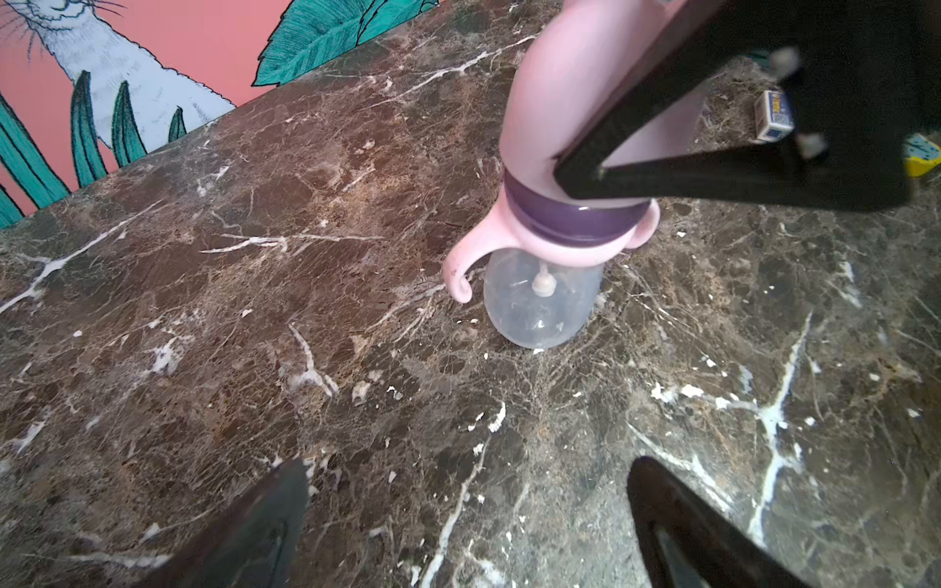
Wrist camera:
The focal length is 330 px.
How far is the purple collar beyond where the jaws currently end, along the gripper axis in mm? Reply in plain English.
66 millimetres or so.
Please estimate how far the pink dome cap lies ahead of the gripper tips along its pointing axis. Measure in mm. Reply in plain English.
Approx. 63 millimetres.
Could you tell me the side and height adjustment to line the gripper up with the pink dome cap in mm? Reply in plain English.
Shift 29 millimetres to the right and 91 millimetres up.
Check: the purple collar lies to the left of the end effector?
No
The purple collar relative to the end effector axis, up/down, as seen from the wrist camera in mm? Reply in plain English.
Jog 49 millimetres up.
